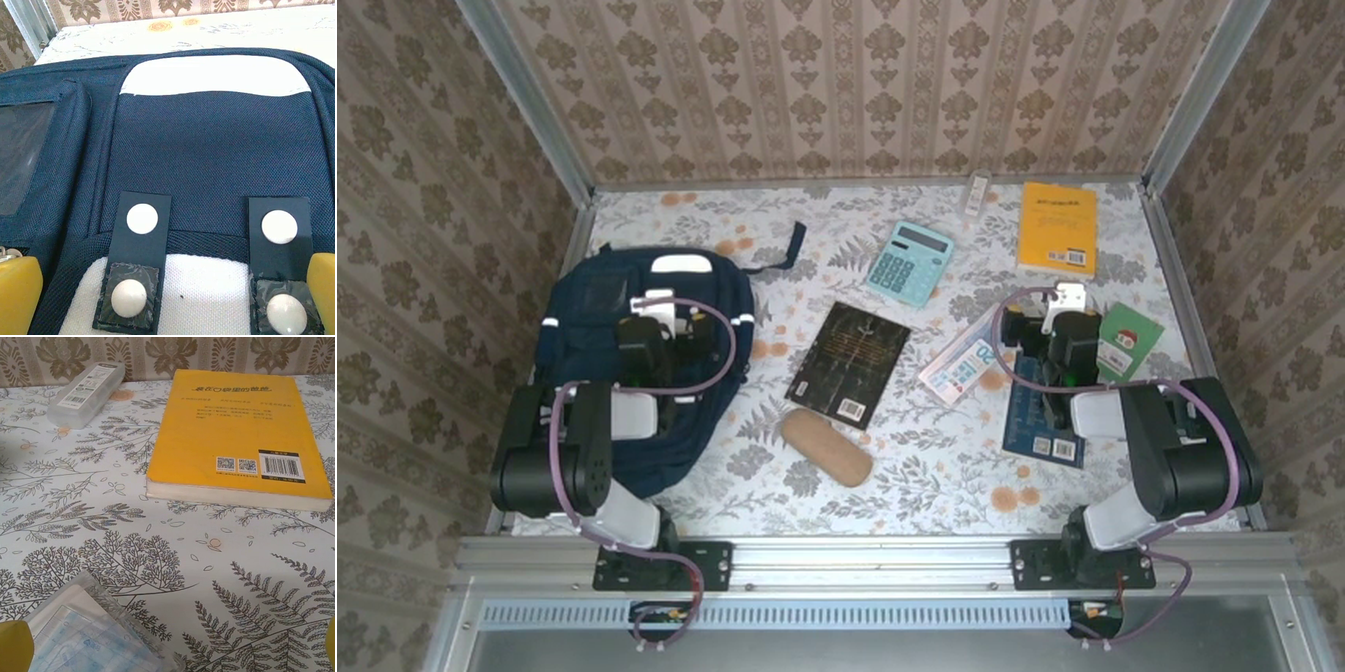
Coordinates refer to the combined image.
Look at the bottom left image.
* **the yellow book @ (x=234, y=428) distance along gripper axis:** 22 centimeters
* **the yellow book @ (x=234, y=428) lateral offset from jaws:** right 6 centimeters
